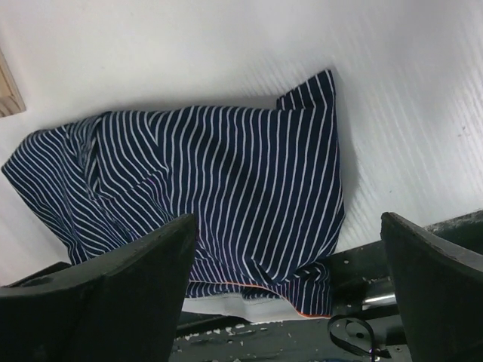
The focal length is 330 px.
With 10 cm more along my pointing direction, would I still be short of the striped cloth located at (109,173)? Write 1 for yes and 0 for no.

0

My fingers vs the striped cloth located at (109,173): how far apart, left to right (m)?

left by 0.138 m

